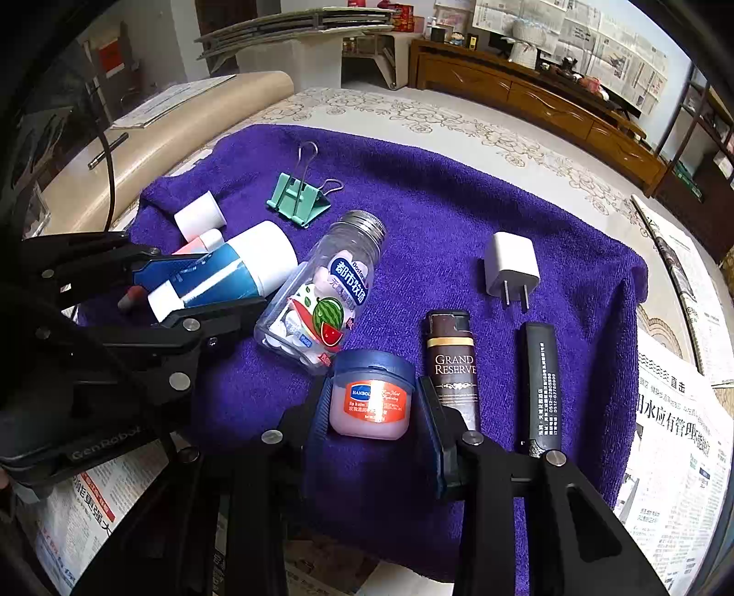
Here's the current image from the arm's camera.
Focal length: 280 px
the jar located at <370, 394> depth estimate	0.11 m
viewer distance to the purple towel located at <436, 220>	0.18 m
camera-to-pixel <608, 245> distance	0.14 m
Euclidean pixel <355, 155>–the purple towel located at <436, 220>	0.08 m
camera depth of the cream tablecloth located at <458, 118>	0.29 m
direct distance the jar located at <370, 394>–the cream tablecloth located at <458, 118>	0.36 m
pixel <314, 524> depth from viewpoint	0.10 m
pixel <394, 538> to pixel <553, 385> dist	0.10 m
